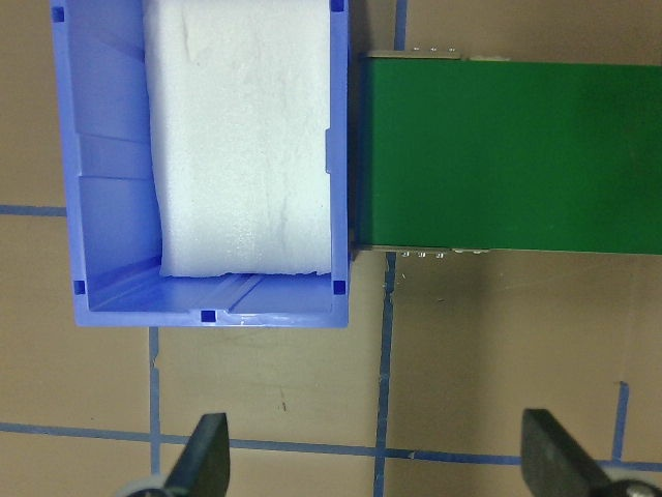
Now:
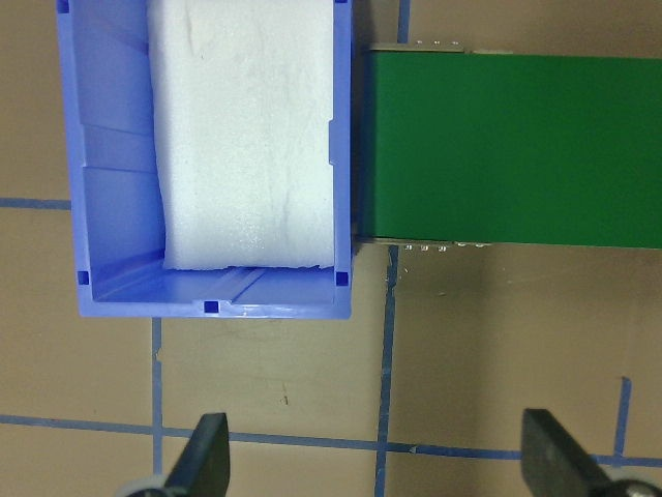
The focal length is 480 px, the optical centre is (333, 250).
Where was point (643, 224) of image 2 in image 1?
[641, 230]
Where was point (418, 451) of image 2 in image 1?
[416, 457]
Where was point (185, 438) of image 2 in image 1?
[183, 445]
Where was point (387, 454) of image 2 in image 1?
[385, 460]
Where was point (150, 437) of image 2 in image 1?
[148, 444]
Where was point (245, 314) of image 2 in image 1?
[242, 323]
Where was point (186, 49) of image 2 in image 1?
[182, 56]
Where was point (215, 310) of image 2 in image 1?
[212, 319]
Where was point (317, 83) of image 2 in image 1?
[313, 90]
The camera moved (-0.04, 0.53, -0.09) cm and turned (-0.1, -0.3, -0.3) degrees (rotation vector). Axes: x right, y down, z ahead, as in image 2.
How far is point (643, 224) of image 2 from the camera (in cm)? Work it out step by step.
Match in image 1: (641, 230)
Lens distortion: small
Without the rotation = (641, 230) rotated by (0.1, 0.3, 0.3) degrees = (645, 231)
Parallax in y = 231 - 224 = 7 px, too small to triangulate
Depth ~ 38.4 cm
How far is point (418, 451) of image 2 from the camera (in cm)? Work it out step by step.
Match in image 1: (416, 457)
Lens distortion: small
Without the rotation = (416, 457) rotated by (0.1, 0.3, 0.3) degrees = (417, 457)
Parallax in y = 457 - 451 = 6 px, too small to triangulate
Depth ~ 50.0 cm
